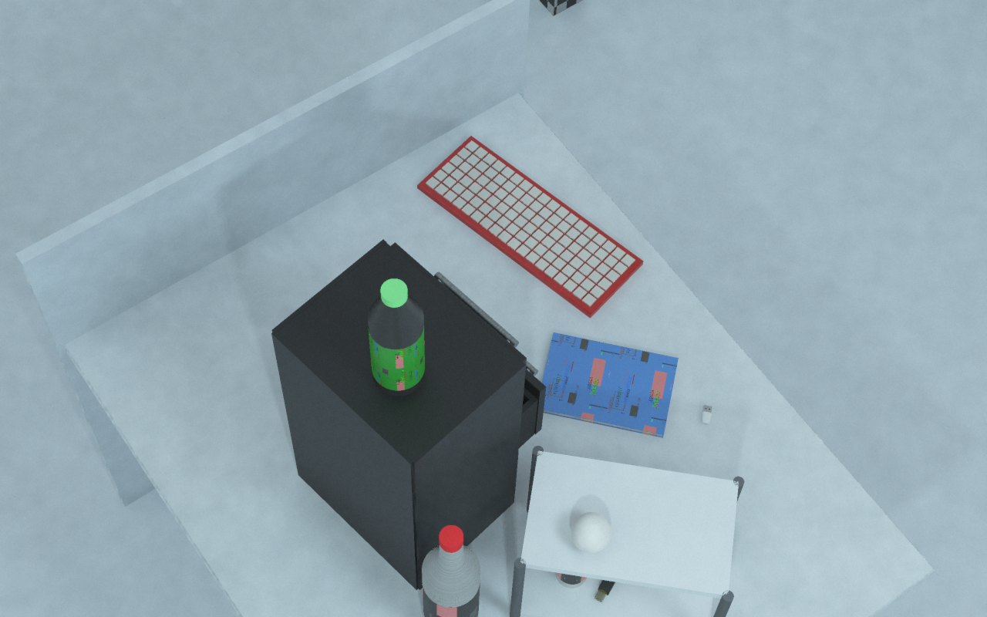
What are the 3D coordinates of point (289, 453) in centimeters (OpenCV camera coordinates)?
(-29.8, 21.1, 245.3)

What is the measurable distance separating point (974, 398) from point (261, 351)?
4.722 feet

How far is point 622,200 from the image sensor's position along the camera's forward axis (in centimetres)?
341.2

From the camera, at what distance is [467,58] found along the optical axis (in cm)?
261.1

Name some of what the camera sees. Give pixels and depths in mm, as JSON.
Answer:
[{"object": "bottle", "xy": [451, 578], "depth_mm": 2132}, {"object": "keyboard", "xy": [530, 226], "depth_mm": 2637}]

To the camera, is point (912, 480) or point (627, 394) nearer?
point (627, 394)

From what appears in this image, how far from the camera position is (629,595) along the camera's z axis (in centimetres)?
234.3

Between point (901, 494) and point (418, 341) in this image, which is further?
point (901, 494)

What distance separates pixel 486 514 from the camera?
7.717 ft

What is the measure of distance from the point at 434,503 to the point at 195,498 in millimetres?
447

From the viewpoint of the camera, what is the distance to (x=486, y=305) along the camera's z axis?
2.584 metres

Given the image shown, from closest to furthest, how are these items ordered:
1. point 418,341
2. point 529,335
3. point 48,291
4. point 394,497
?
point 418,341, point 394,497, point 48,291, point 529,335

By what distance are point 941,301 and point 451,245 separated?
3.832 ft

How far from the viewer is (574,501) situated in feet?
7.242

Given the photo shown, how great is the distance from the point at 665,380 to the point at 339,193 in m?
0.604

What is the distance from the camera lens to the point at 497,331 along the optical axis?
2.155m

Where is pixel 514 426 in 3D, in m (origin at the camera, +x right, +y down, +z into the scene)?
(0.028, 0.154, 2.185)

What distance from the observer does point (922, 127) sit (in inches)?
138.57
